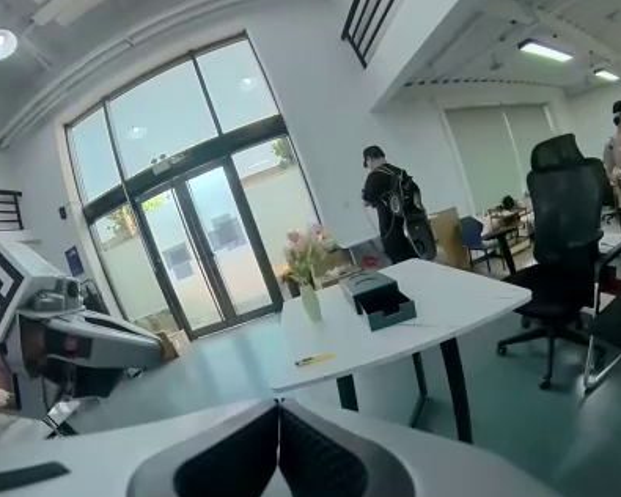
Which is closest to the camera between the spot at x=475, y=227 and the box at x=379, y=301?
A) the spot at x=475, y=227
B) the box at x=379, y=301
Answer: B) the box at x=379, y=301
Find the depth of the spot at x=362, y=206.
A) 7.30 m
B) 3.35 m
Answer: B) 3.35 m
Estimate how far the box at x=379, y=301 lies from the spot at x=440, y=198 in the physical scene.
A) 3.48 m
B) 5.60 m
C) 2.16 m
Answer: A) 3.48 m
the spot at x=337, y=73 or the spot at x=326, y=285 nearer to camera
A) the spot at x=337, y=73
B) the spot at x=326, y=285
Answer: B) the spot at x=326, y=285
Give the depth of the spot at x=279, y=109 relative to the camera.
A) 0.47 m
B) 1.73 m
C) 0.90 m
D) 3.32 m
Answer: D) 3.32 m
